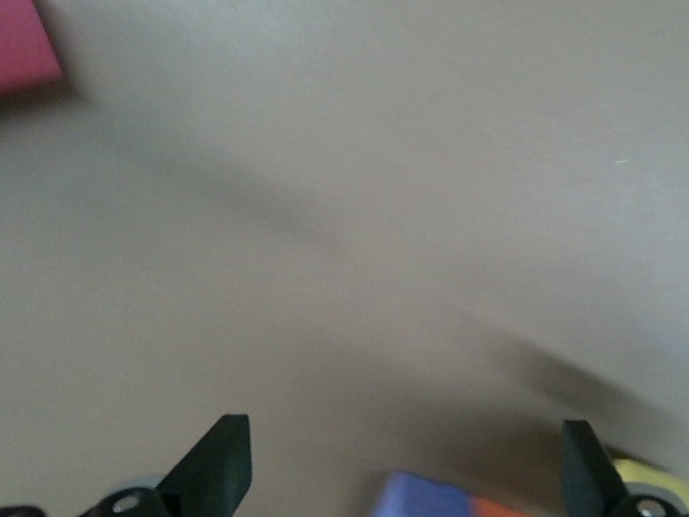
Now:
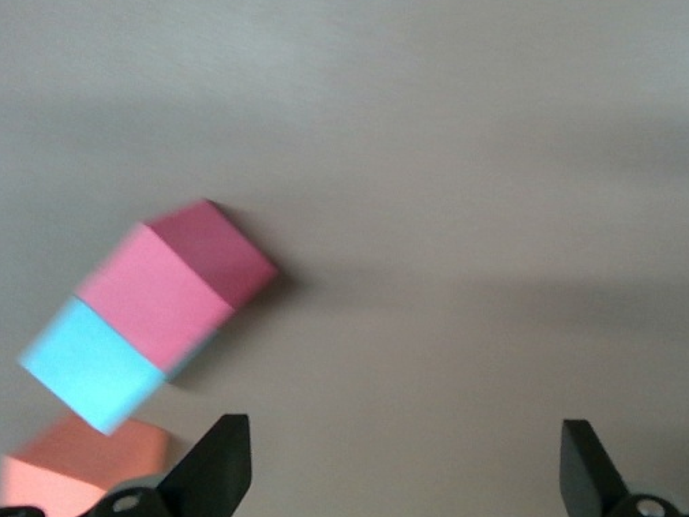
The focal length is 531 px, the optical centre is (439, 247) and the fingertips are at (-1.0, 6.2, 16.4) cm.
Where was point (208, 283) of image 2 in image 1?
out of view
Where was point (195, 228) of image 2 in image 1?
out of view
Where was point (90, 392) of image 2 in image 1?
out of view
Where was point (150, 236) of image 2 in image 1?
out of view
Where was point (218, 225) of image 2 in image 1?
[23, 4]
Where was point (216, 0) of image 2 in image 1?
out of view
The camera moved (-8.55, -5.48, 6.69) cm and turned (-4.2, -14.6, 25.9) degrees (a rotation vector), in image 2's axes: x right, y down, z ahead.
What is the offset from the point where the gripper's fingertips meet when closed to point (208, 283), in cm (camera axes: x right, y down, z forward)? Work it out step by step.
Match in image 1: out of view, so can't triangulate
Estimated depth ≈ 26.7 cm
Right of the camera = (x - centre x) · depth / focal length = (208 - 439) · 26.7 / 531 = -11.6 cm
Down from the camera = (y - centre y) · depth / focal length = (283 - 247) · 26.7 / 531 = 1.8 cm
Offset = (right, down, depth) - fingertips = (-11.6, 1.8, 26.7) - (-1.0, 6.2, 16.4) = (-10.6, -4.4, 10.3) cm
Between the fingers? no
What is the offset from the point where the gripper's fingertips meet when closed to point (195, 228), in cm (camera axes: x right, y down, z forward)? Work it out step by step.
Match in image 1: out of view, so can't triangulate
Estimated depth ≈ 28.7 cm
Right of the camera = (x - centre x) · depth / focal length = (195 - 439) · 28.7 / 531 = -13.2 cm
Down from the camera = (y - centre y) · depth / focal length = (228 - 247) · 28.7 / 531 = -1.0 cm
Offset = (right, down, depth) - fingertips = (-13.2, -1.0, 28.7) - (-1.0, 6.2, 16.4) = (-12.2, -7.2, 12.3) cm
Between the fingers? no
